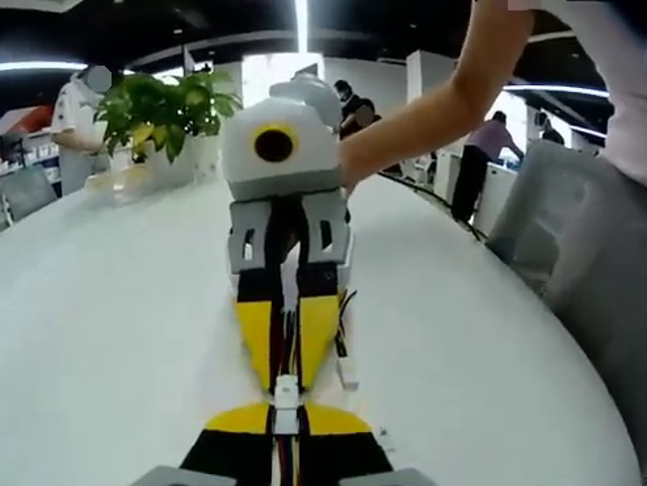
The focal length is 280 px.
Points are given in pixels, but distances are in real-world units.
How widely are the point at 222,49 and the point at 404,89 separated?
12.550ft

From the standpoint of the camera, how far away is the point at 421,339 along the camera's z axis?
0.17m

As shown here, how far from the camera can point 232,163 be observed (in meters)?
0.17

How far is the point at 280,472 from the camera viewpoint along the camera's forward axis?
0.264ft

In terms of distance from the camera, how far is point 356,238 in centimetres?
31.5

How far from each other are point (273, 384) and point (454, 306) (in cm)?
15.3

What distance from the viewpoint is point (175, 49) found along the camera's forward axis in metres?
3.96

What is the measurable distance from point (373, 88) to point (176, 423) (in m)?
6.09

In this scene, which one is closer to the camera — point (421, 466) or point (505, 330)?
point (421, 466)

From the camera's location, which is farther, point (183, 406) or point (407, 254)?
point (407, 254)

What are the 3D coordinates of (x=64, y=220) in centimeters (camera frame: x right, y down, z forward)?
(-58.1, -7.6, 42.7)

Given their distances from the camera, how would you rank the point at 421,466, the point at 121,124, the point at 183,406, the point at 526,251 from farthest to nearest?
the point at 121,124 > the point at 526,251 > the point at 183,406 > the point at 421,466

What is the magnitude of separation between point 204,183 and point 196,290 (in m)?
0.49

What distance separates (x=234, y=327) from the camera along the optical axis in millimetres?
169

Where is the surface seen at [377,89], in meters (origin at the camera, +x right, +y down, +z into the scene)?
(1.187, -3.193, 5.095)

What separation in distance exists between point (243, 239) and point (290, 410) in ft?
0.35

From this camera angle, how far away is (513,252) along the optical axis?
0.29 meters

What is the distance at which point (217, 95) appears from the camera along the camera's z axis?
0.57 metres

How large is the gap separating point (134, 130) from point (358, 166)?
1.615 ft

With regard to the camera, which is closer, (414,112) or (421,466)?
(421,466)

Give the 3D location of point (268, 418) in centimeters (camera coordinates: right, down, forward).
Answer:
(-2.0, 6.7, 8.9)

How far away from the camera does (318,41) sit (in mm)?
4320

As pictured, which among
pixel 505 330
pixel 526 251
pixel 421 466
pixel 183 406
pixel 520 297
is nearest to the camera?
pixel 421 466
